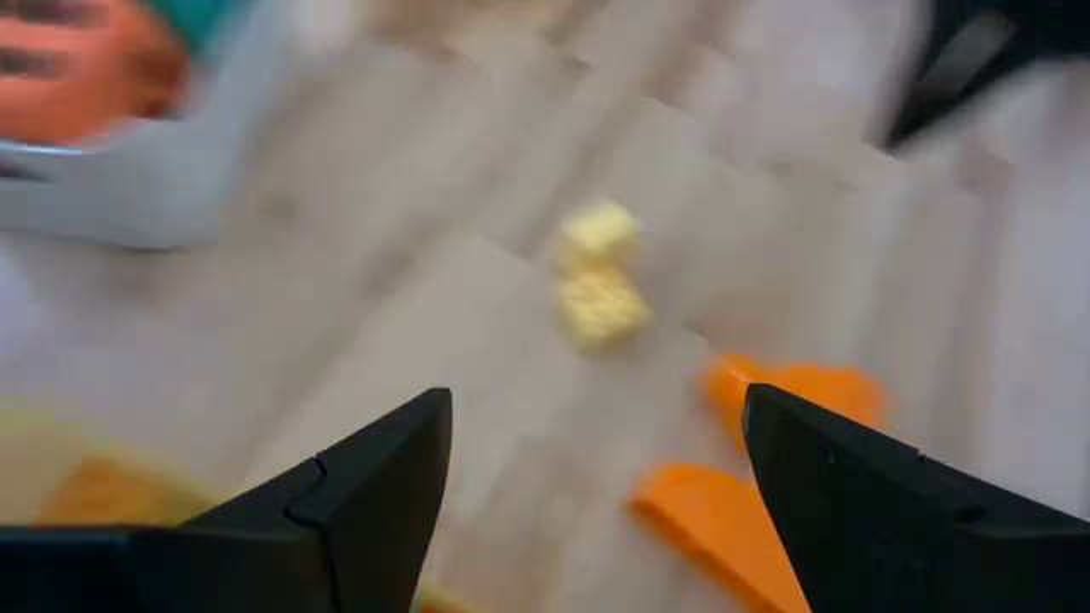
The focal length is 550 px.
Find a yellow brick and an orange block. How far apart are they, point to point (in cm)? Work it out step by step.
Yellow brick: pixel (603, 229), depth ~ 27.5 cm
Orange block: pixel (838, 389), depth ~ 24.6 cm
Gap in the image plane ~ 12.8 cm
Depth gap = 27.5 - 24.6 = 2.9 cm
Distance = sqrt(gap in the image plane**2 + depth gap**2) = sqrt(12.8**2 + 2.9**2) = 13.1 cm
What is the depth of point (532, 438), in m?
0.259
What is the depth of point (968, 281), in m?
0.332
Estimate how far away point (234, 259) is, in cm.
27.6
